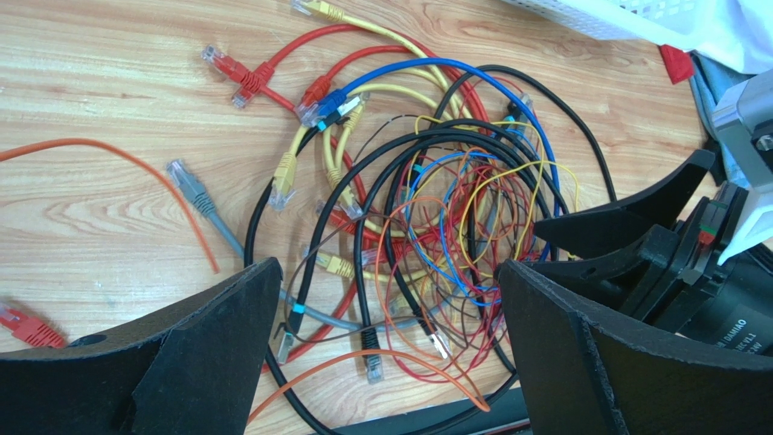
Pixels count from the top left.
Looking at the image, are the gripper's fingertips to the left or to the right of the white basket at column 616, row 26?
Options: right | left
=> left
Pretend the robot grabs the red plug at column 28, row 327 and brings it to the white basket at column 616, row 26. Does the gripper carry it left or right in the frame?
Options: left | right
=> right
If the red plug at column 28, row 327 stays put, does the white basket at column 616, row 26 need a nudge closer to the camera or farther from the camera to meet it?
Options: closer | farther
=> closer
Down or up: in the picture, where is the white basket at column 616, row 26 compared with the red plug at column 28, row 327?
Options: up | down
=> up
